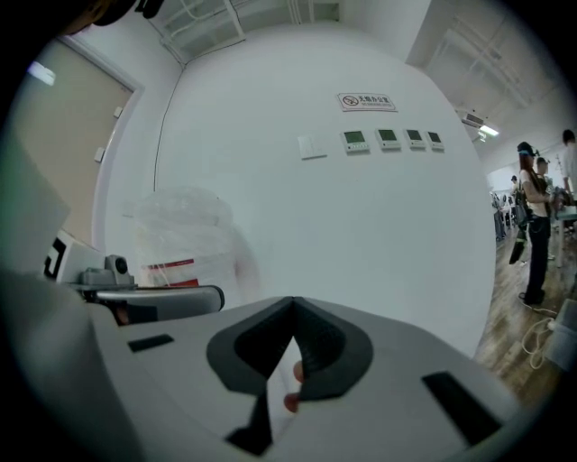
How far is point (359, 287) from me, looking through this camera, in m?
Around 0.387 meters.

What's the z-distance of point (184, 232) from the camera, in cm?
Around 23.1 centimeters.

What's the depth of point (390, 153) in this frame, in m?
Around 0.383 meters.

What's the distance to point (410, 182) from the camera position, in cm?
Around 37.1 centimeters.

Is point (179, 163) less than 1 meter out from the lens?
Yes.

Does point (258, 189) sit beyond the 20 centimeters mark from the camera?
Yes.

